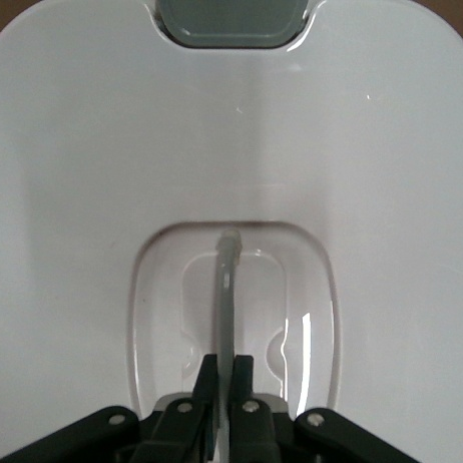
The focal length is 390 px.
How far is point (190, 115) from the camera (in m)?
0.164
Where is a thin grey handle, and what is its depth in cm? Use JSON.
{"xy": [225, 301], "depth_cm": 16.3}
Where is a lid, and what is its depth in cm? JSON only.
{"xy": [59, 200], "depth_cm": 16.8}
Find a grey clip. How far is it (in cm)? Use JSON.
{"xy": [234, 20], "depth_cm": 15.5}
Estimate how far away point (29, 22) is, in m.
0.156
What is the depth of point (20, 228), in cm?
16.8
